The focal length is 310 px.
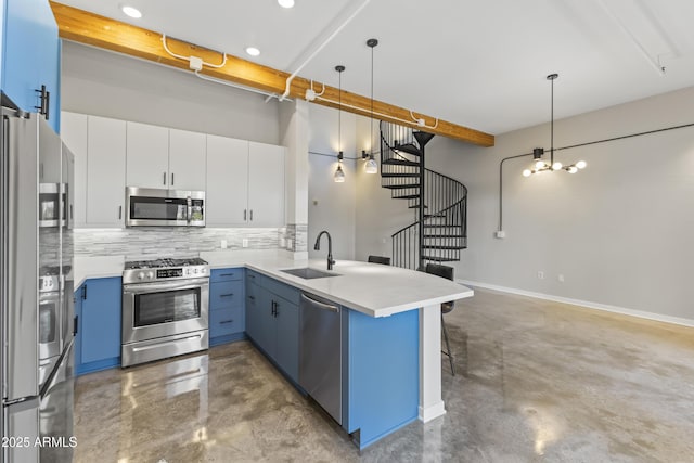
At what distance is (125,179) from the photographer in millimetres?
3260

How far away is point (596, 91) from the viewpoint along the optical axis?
423 centimetres

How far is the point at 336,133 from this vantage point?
795 centimetres

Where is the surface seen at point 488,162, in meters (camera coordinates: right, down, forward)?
(2.88, -1.41, 6.36)

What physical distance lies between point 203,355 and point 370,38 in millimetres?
3545

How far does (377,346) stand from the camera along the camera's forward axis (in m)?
1.89

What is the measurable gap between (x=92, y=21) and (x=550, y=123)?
6.37 meters

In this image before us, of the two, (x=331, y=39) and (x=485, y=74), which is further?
(x=485, y=74)

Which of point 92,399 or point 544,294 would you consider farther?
point 544,294

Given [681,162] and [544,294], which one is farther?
[544,294]

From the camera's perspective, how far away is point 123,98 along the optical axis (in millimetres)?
3615

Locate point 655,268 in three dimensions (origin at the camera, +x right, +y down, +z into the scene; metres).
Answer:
(4.34, 0.52, 4.39)

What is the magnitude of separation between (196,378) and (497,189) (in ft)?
19.4

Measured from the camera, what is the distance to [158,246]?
3672 mm

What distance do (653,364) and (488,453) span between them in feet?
7.96

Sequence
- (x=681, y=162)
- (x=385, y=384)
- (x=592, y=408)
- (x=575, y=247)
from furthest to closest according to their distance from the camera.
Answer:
(x=575, y=247) → (x=681, y=162) → (x=592, y=408) → (x=385, y=384)

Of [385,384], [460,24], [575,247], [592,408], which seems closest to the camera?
[385,384]

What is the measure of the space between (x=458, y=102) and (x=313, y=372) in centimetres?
422

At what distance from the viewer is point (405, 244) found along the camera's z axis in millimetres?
7812

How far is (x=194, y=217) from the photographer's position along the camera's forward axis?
11.8 ft

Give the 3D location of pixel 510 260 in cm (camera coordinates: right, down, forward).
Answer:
(313, 56, 599)

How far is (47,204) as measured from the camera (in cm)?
117

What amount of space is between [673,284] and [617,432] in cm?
355
